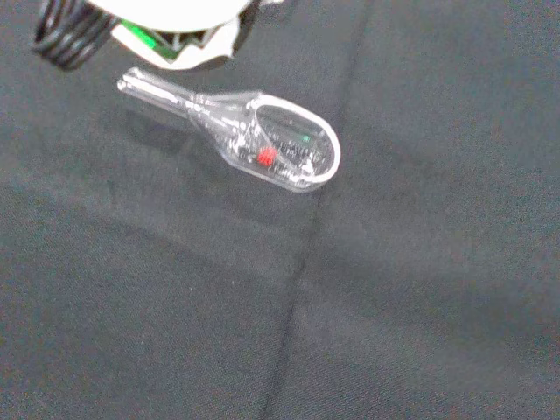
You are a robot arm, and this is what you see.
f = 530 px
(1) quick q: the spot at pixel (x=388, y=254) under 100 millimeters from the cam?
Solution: No.
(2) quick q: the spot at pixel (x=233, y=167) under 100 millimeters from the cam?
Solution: No.
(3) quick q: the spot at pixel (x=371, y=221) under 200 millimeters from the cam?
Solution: No.
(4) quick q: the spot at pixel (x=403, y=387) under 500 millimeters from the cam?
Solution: Yes.
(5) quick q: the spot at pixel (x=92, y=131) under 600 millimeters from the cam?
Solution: Yes.
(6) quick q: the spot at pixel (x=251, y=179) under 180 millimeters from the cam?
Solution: No.
